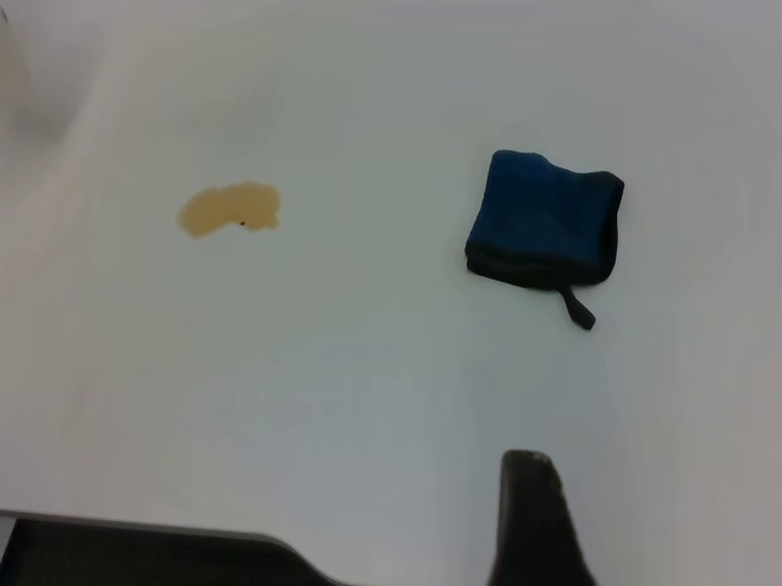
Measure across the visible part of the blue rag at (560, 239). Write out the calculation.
Physical span ~ 10.2 cm
Endpoints: (479, 214), (614, 256)
Apparent span = sqrt((614 - 479)**2 + (256 - 214)**2) = 141 px
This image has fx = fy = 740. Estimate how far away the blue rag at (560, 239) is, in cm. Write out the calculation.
Depth = focal length * physical span / apparent span = 740 * 10.2 / 141 = 53.5 cm
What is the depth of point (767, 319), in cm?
51.5
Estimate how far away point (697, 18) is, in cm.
69.4
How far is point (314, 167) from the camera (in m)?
0.618
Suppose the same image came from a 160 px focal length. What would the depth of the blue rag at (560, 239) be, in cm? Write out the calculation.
Depth = focal length * physical span / apparent span = 160 * 10.2 / 141 = 11.6 cm
